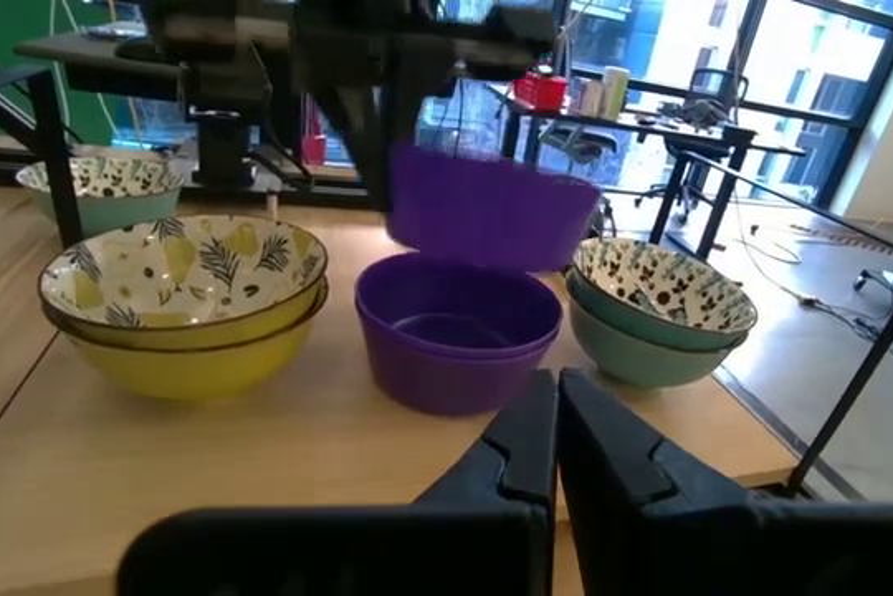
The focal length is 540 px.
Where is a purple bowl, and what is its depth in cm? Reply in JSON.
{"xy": [468, 312], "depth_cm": 35.9}
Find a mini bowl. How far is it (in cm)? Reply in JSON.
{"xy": [652, 290], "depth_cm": 38.7}
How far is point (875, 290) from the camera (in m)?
3.18
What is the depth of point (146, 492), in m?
0.22
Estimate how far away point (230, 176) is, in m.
0.60
